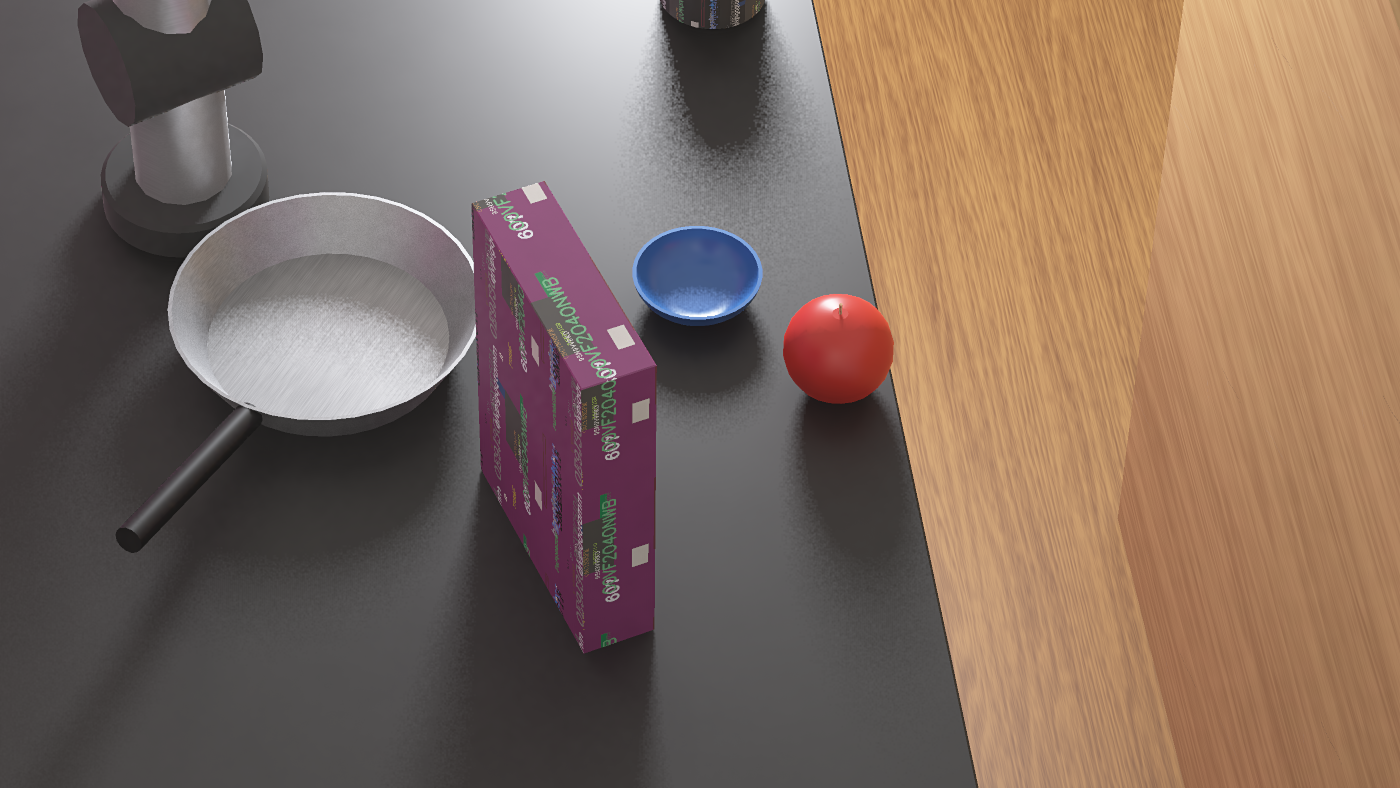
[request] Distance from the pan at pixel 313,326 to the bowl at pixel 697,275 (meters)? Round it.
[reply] Around 0.3 meters, point to point.
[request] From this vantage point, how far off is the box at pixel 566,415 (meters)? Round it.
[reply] The depth is 3.0 meters.
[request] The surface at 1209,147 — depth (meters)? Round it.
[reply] About 3.8 meters.
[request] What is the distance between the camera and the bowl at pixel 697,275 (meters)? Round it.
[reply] 3.4 meters or so.
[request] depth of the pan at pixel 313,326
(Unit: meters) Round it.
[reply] Around 3.4 meters.
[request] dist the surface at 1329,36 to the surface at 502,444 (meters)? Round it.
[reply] I get 0.7 meters.
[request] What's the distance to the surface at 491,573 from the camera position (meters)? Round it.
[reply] Roughly 3.2 meters.
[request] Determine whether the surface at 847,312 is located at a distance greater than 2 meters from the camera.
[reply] Yes
